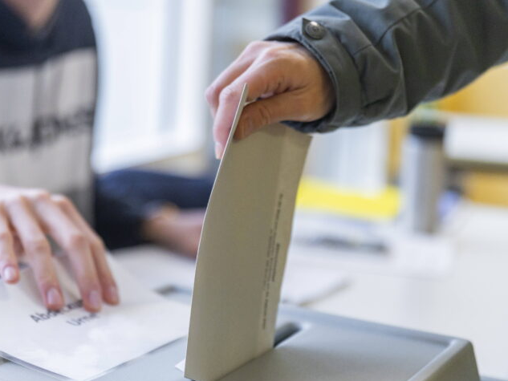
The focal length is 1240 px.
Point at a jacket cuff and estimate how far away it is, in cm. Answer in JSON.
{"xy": [332, 67], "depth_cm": 102.1}
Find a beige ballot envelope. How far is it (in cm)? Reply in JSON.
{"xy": [245, 251], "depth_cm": 98.1}
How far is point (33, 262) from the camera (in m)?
1.09
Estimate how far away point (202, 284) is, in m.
0.94
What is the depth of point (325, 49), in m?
1.02
